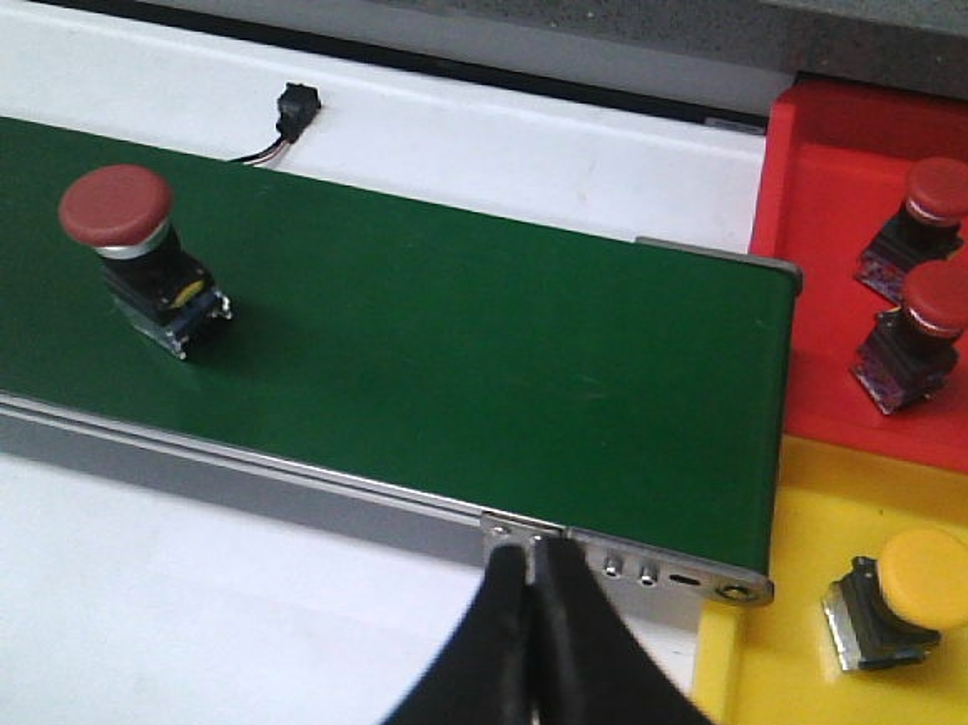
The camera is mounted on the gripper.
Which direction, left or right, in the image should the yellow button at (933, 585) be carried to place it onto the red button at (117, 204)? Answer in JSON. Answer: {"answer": "left"}
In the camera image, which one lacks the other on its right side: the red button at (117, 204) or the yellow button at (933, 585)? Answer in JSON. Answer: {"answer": "the yellow button"}
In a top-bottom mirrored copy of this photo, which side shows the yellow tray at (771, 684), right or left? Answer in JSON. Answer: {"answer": "right"}
